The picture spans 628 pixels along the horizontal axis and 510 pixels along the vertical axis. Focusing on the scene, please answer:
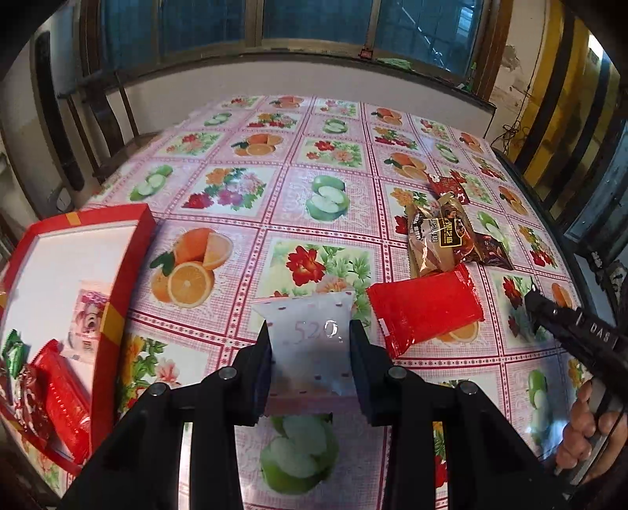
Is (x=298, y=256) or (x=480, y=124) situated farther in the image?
(x=480, y=124)

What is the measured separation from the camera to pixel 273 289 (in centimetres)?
19.5

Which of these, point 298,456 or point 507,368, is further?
point 507,368

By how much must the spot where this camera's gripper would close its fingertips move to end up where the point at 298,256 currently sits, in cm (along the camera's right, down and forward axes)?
(-1.3, -4.1, 8.9)

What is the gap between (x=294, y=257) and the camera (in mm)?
219

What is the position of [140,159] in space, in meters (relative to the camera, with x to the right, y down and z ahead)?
(-0.293, -0.176, 0.305)

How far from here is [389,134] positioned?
0.429 m

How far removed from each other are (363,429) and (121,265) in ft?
0.733

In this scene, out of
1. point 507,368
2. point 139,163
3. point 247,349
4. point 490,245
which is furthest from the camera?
point 139,163

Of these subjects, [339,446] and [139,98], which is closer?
[339,446]

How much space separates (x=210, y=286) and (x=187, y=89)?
4.772ft

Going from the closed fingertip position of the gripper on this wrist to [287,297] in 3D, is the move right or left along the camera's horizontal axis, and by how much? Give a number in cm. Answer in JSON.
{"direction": "left", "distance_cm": 2.0}

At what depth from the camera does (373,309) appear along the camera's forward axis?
19.0 cm

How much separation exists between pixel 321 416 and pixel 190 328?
0.117 m

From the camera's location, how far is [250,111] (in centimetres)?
45.1

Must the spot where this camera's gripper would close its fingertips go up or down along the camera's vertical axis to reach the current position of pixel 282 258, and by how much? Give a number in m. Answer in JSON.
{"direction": "up", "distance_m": 0.039}

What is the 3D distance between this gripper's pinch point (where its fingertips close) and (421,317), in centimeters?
9.8

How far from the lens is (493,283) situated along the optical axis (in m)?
0.219

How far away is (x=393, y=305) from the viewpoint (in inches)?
7.21

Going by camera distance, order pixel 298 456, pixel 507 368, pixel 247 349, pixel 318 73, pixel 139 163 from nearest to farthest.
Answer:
pixel 247 349, pixel 298 456, pixel 507 368, pixel 139 163, pixel 318 73

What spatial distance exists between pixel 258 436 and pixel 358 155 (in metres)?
0.376

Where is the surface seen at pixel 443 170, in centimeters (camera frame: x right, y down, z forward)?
(23.4, -16.7, 36.4)

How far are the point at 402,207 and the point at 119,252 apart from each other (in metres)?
0.326

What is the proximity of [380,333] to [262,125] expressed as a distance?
0.416m

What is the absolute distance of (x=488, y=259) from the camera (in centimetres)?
22.1

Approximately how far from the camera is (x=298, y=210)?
0.257 metres

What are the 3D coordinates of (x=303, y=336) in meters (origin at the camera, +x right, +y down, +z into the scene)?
(-0.004, 0.032, 0.102)
